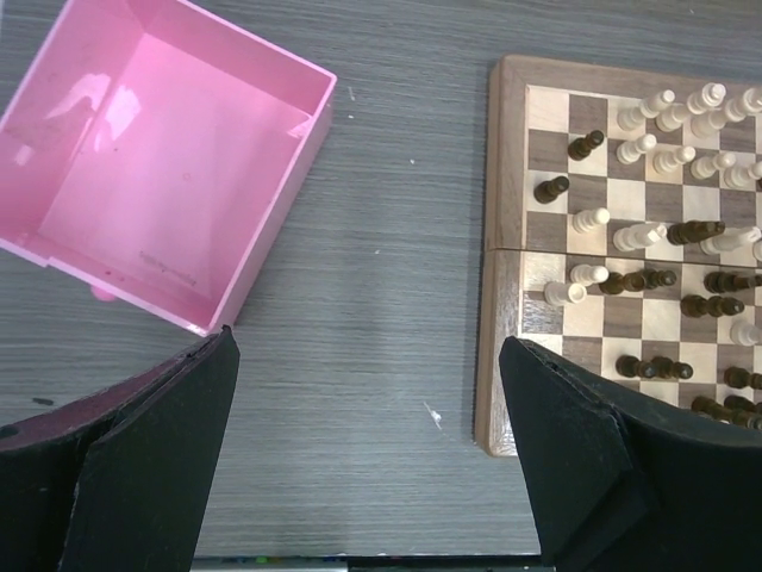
Operator: Does the dark brown rook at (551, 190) fall inside the left half of the frame?
[a] yes
[b] no
Robot: [b]
Operator: In a left-to-right scan of the image, is the dark brown rook met before or after the midpoint?
[a] after
[b] before
Robot: [a]
Operator: Counting pixel columns from the left edge, does the pink tray at (162, 131) come after the middle column?
[a] no
[b] yes
Robot: [a]
